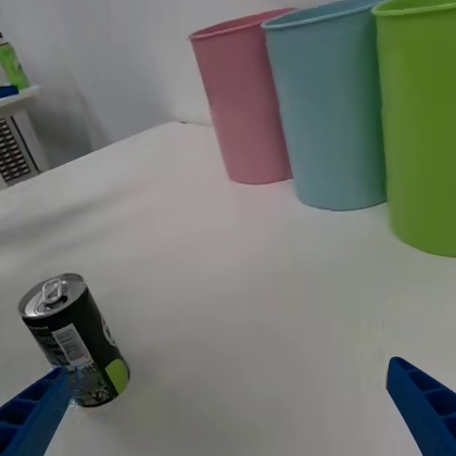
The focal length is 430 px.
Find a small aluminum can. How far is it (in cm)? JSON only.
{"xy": [76, 339], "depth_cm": 31.9}
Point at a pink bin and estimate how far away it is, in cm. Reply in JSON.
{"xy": [243, 99], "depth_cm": 59.3}
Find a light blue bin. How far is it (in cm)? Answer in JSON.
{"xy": [330, 99], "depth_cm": 46.7}
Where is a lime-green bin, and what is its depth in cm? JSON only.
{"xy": [441, 122], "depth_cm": 35.1}
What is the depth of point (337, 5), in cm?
54.1
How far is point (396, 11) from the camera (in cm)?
33.4
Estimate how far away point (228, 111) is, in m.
0.62
